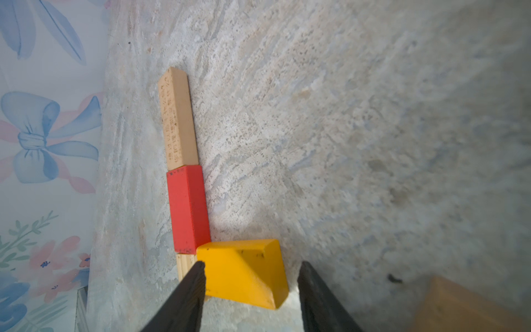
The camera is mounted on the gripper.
Prompt: What is the true length of the long natural bar, not its size in pixels?
[A] 2.9in [B] 5.0in [C] 1.7in
Response: [A] 2.9in

Prompt: Between the red block at column 188, row 209 and the yellow block at column 244, row 269, which is further from where the shot was taken?
[A] the red block [B] the yellow block
Response: [A] the red block

Prompt: depth of the long natural bar
[A] 25.9in [B] 5.6in [C] 9.3in [D] 15.5in
Response: [B] 5.6in

